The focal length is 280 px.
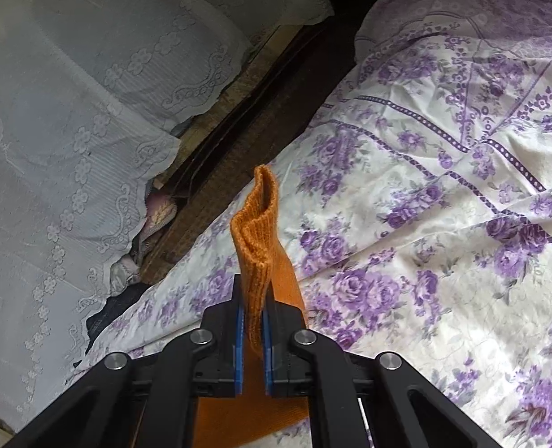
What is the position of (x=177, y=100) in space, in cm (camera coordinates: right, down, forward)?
(-16.7, -21.4, 42.2)

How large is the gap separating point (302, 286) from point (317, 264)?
0.067 ft

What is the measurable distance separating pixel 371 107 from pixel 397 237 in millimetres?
116

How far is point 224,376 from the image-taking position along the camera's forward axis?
0.219 feet

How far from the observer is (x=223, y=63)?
0.433m

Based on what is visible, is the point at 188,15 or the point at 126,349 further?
the point at 188,15

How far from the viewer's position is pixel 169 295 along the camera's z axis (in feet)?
1.060

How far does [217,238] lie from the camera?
304 mm

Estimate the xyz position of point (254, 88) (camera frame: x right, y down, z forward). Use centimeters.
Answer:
(-3.8, -25.2, 47.2)

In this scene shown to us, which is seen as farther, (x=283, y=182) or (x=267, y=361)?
(x=283, y=182)

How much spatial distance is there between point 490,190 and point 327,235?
12.2cm

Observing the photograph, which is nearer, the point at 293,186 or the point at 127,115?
the point at 293,186

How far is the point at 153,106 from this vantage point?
413 mm

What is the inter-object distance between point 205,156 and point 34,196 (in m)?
0.397

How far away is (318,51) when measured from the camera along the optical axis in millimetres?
460

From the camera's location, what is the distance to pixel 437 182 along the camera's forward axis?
0.512ft

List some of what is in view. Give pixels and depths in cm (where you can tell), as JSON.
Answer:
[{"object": "sleeve cuff", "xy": [258, 236]}, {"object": "white lace curtain", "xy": [71, 110]}, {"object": "bedsheet", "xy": [453, 245], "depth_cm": 13.7}]

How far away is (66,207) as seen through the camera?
0.449 meters
